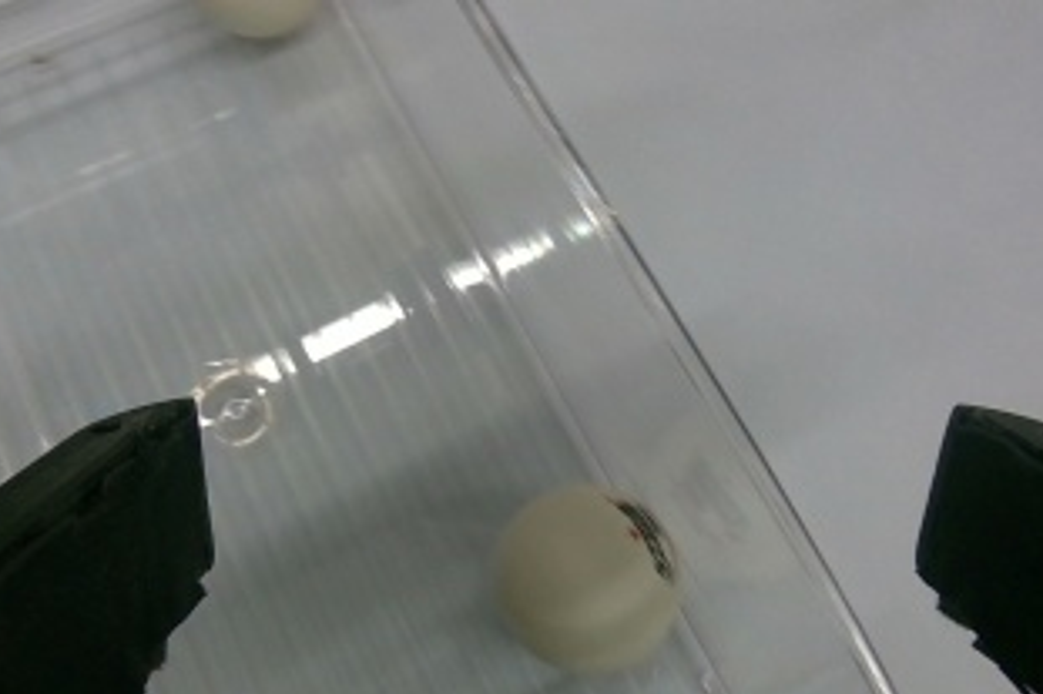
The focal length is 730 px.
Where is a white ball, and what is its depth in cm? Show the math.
Pixel: (585, 581)
Edges: (563, 492), (613, 669)
Size in pixels = √((613 − 563)² + (669 − 492)²) = 184 px
True size ≈ 4.2 cm
Distance = focal length × true size ÷ size in pixels = 730 × 4.2 ÷ 184 = 16.7 cm
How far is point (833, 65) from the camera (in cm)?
21.7
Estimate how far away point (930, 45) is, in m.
0.22
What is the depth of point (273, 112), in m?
0.21
